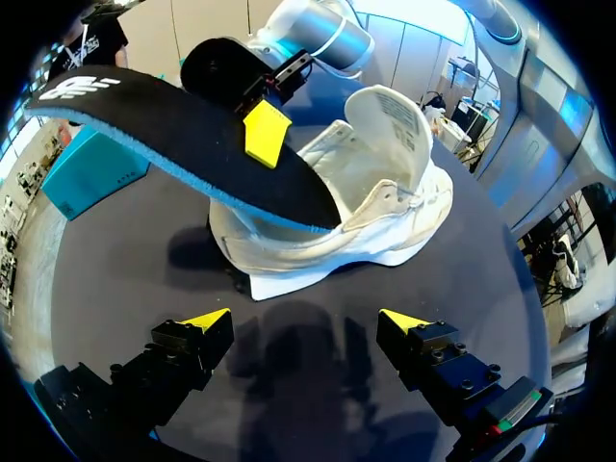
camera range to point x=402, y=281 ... 20.7 centimetres.
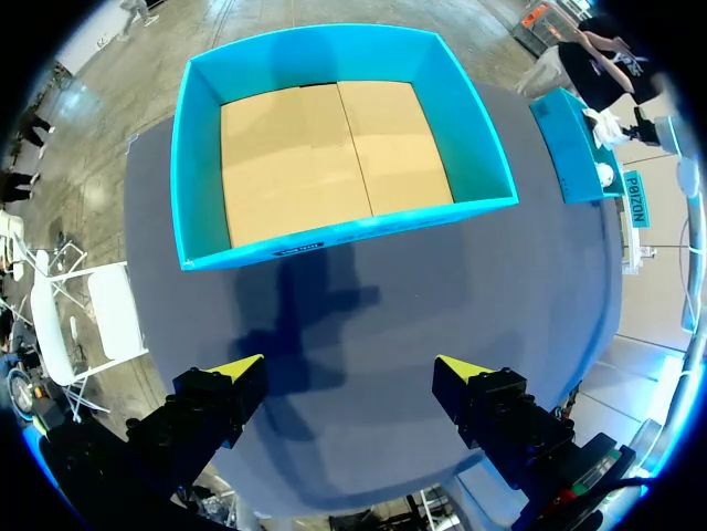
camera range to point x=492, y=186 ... 25.1 centimetres.
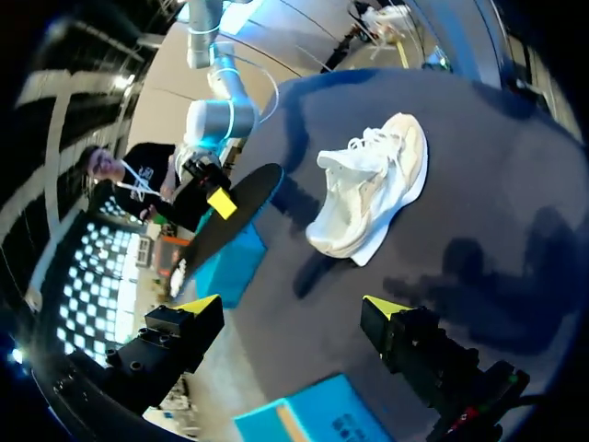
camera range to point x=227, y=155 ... 170.3 centimetres.
